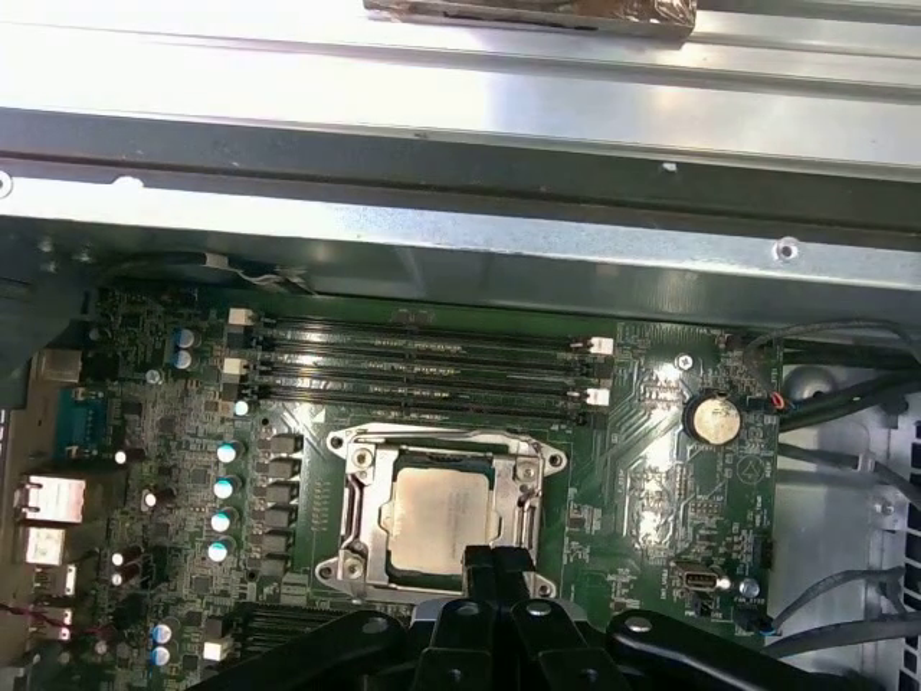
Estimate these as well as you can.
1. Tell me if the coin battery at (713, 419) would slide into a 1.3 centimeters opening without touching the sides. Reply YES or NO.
NO
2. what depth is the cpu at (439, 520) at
around 24.1 centimeters
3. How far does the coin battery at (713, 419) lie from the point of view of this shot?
around 24.4 centimeters
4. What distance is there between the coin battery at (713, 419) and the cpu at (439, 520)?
around 12.5 centimeters
